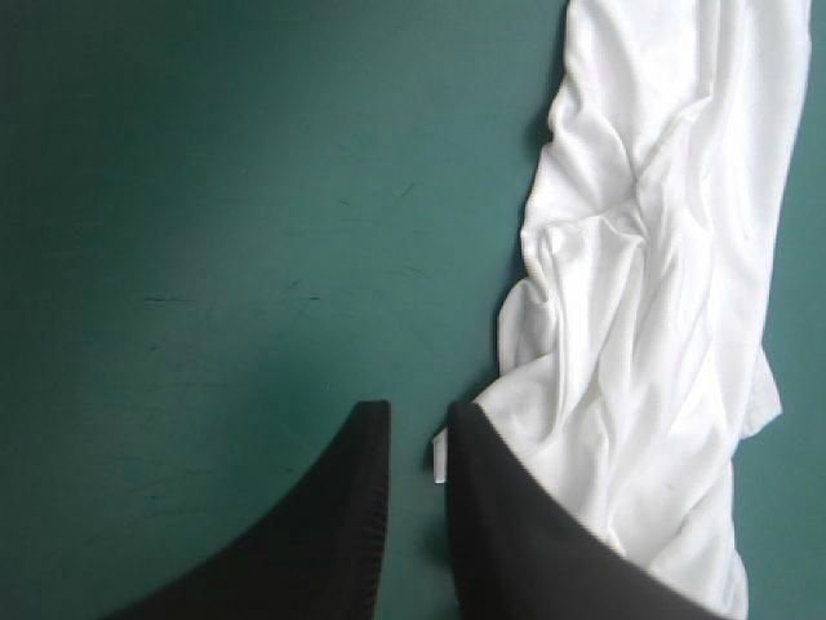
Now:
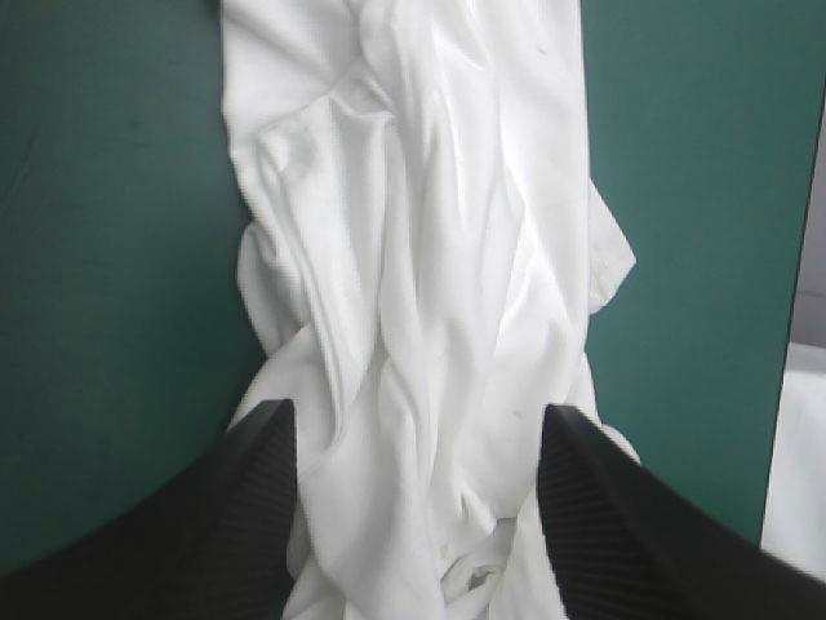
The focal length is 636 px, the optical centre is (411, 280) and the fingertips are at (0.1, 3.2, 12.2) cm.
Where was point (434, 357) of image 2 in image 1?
[632, 408]
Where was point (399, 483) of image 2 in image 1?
[593, 480]
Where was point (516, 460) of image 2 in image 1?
[659, 521]
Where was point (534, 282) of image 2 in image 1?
[706, 393]
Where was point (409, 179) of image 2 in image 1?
[643, 285]
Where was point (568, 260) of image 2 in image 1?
[734, 387]
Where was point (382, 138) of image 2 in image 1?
[633, 253]
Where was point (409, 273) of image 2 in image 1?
[630, 344]
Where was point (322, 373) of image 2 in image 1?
[549, 391]
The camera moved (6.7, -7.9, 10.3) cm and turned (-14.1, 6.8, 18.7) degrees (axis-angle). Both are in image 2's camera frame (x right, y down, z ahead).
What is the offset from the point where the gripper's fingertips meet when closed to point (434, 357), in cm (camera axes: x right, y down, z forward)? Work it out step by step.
Match in image 1: (632, 408)
Lens distortion: small
With the camera's turn undone = (632, 408) rotated by (14.1, -6.8, -18.7) degrees = (553, 188)
Shift in y = 188 - 357 = -169 px
Pixels from centre = 188 - 280 = -92 px
Depth = (focal length × move down - pixels from centre × move ahead) / shift = (636 × (-7.9) - (-92) × 10.3) / (-169) = (-5024.4 - (-947.6)) / (-169) = -4076.8 / (-169) = 24.1 cm
Right of the camera = (x - centre x) × depth / focal length = (434 - 411) × 24.1 / 636 = 0.9 cm
Down from the camera = (y - centre y) × depth / focal length = (357 - 280) × 24.1 / 636 = 2.9 cm
Offset = (right, down, depth) - fingertips = (0.9, 2.9, 24.1) - (0.1, 3.2, 12.2) = (0.8, -0.3, 11.9) cm
Would closing now pinch that exact spot? no
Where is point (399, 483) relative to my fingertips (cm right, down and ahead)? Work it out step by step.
Match in image 1: (593, 480)
Lens distortion: small
With the camera's turn undone = (593, 480) rotated by (14.1, -6.8, -18.7) degrees = (536, 265)
Shift in y = 265 - 483 = -218 px
Pixels from centre = 265 - 280 = -15 px
Depth = (focal length × move down - pixels from centre × move ahead) / shift = (636 × (-7.9) - (-15) × 10.3) / (-218) = (-5024.4 - (-154.5)) / (-218) = -4869.9 / (-218) = 22.3 cm
Right of the camera = (x - centre x) × depth / focal length = (399 - 411) × 22.3 / 636 = -0.4 cm
Down from the camera = (y - centre y) × depth / focal length = (483 - 280) × 22.3 / 636 = 7.1 cm
Offset = (right, down, depth) - fingertips = (-0.4, 7.1, 22.3) - (0.1, 3.2, 12.2) = (-0.5, 3.9, 10.1) cm
Would closing now pinch that exact spot? no
